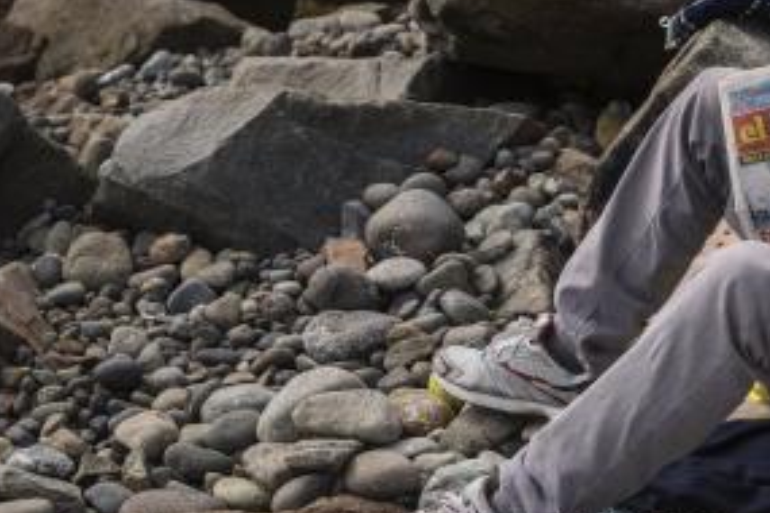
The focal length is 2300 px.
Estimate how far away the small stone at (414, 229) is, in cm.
669.1
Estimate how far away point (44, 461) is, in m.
5.555
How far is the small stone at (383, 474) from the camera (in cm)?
524.6
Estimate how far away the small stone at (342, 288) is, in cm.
638.3
